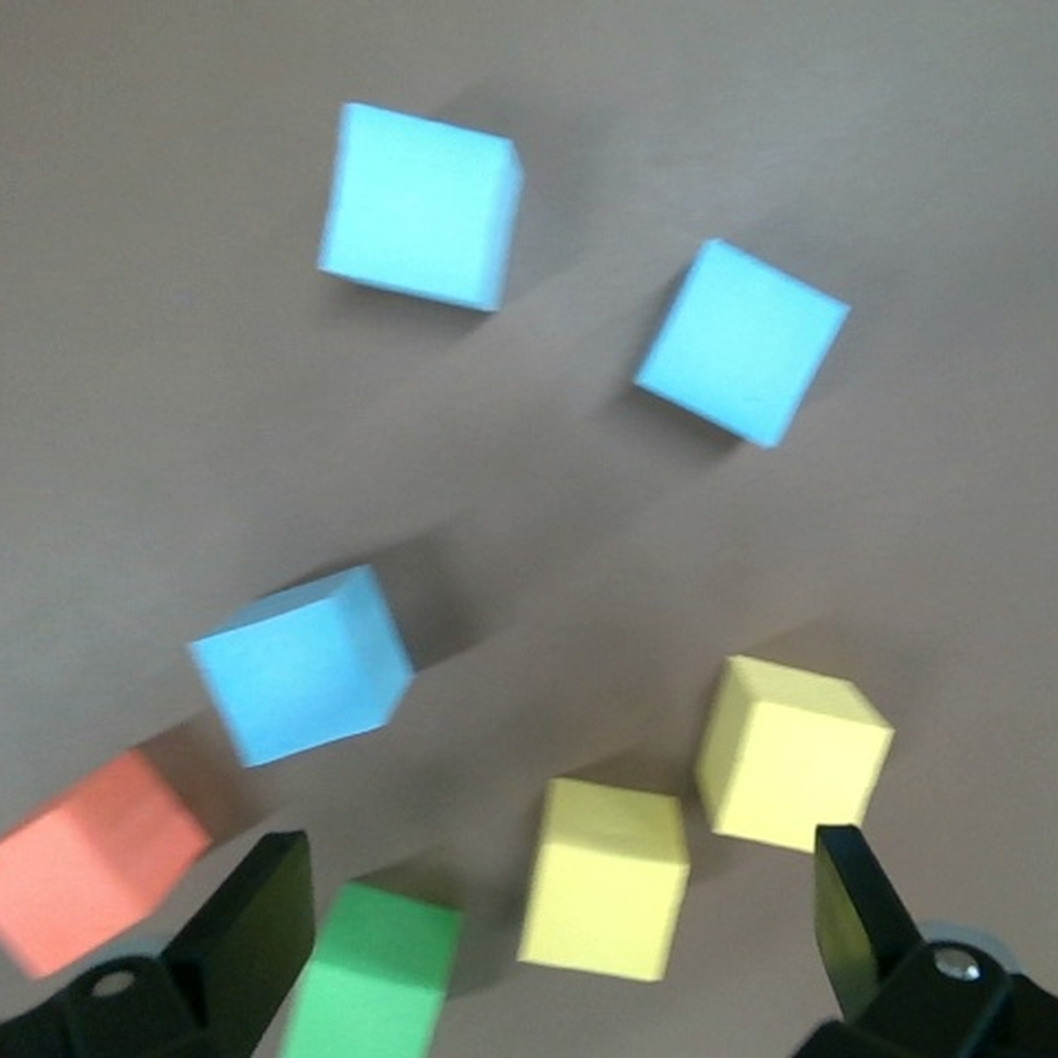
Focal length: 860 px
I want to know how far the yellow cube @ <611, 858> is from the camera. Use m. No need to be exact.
0.37 meters.
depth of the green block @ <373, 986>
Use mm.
383 millimeters.
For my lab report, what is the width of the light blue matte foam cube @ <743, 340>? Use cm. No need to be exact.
6 centimeters.
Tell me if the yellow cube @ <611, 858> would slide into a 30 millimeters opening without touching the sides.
No.
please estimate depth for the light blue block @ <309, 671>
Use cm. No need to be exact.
35 centimeters.
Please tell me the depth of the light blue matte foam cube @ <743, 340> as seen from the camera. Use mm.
329 millimeters.
